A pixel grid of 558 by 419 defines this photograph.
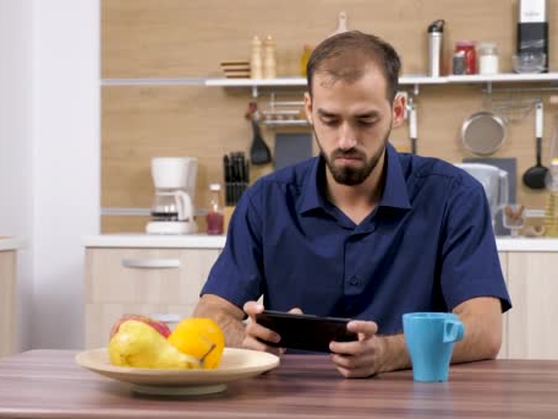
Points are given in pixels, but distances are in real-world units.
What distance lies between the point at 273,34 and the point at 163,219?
880 mm

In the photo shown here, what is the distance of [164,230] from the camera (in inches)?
156

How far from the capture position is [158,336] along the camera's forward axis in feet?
4.36

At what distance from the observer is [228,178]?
4.16m

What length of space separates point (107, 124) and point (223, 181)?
0.55 metres

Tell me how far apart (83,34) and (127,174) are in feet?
1.99

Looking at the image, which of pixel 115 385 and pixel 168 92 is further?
pixel 168 92

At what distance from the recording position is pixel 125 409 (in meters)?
1.21

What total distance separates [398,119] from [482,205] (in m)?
0.22

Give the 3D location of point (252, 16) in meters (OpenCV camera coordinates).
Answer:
(-0.11, -0.77, 4.26)

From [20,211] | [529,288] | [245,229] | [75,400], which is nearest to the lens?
[75,400]

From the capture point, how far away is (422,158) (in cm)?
204

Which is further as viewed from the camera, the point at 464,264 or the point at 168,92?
the point at 168,92

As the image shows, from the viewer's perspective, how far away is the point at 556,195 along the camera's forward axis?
3.90 metres

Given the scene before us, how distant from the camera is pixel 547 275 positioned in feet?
11.7

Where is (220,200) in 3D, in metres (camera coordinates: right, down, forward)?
(-0.23, -0.04, 4.25)

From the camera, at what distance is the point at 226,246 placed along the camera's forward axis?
6.59ft

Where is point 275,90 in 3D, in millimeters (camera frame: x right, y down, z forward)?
(-12, -481, 4278)

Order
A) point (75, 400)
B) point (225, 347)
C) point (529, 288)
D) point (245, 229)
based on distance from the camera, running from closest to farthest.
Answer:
point (75, 400)
point (225, 347)
point (245, 229)
point (529, 288)

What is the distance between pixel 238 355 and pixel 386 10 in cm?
291

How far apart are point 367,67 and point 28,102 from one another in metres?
2.83

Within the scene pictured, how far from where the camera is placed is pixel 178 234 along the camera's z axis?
154 inches

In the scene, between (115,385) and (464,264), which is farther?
(464,264)
